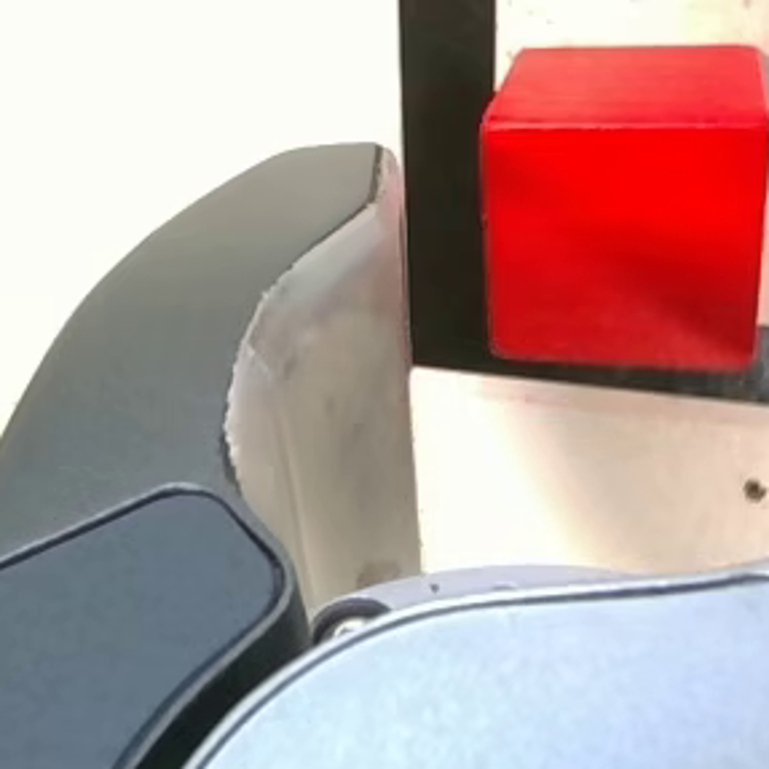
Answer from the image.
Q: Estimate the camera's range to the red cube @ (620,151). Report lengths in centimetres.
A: 14.9
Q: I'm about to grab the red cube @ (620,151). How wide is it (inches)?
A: 1.6
